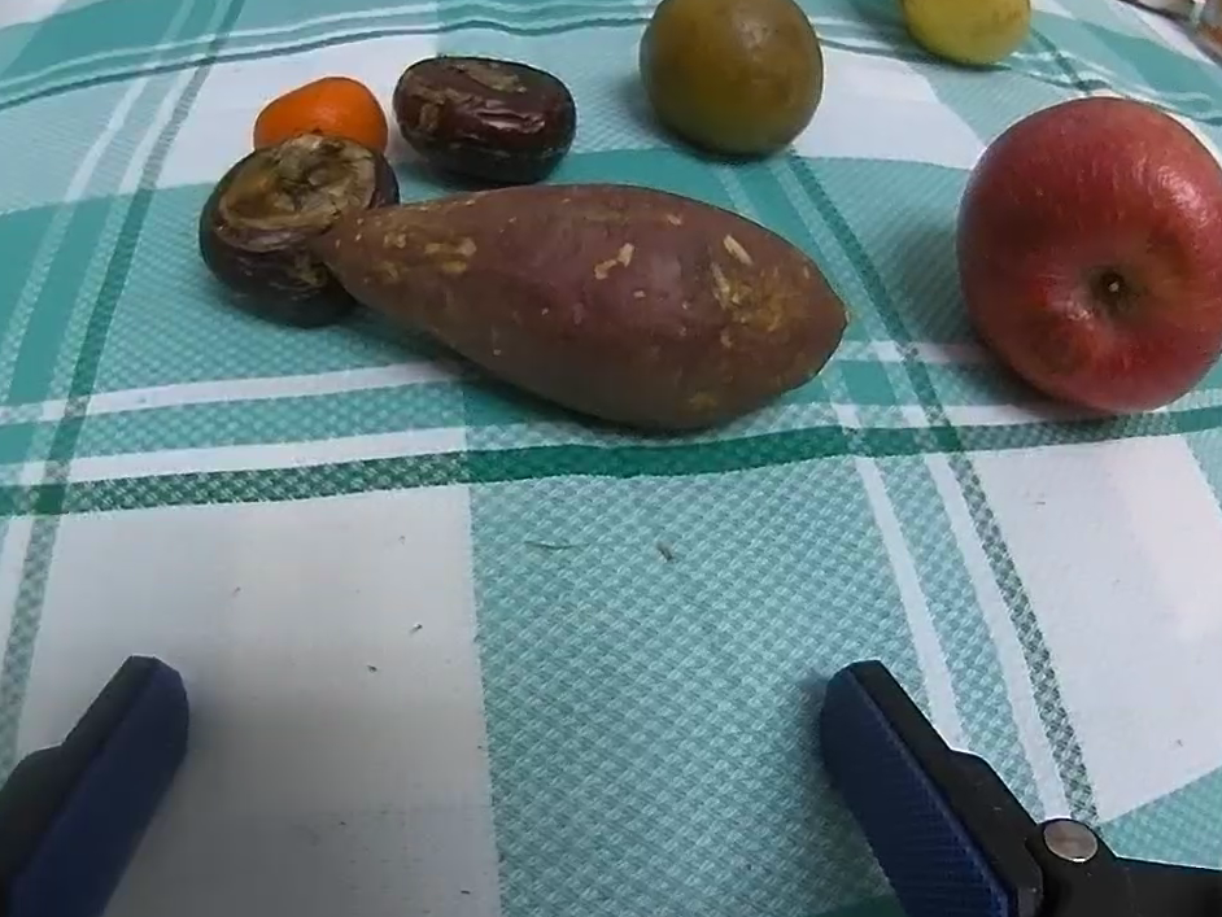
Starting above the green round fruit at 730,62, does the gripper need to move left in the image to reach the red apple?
no
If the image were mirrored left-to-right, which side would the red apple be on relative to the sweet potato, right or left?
left
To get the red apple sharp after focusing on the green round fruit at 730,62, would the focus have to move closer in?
yes
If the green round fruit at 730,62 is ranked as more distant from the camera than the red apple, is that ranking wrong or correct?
correct
